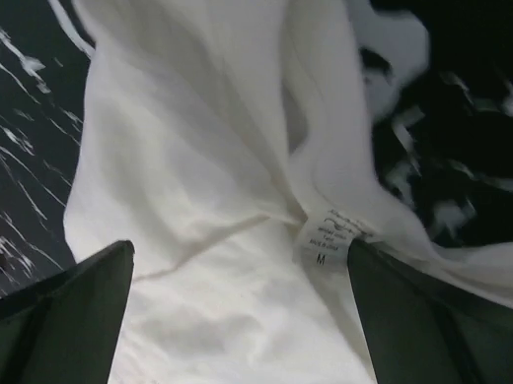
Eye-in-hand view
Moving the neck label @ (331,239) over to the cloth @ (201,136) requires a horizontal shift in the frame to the left.
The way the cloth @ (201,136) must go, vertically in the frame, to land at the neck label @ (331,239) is down.
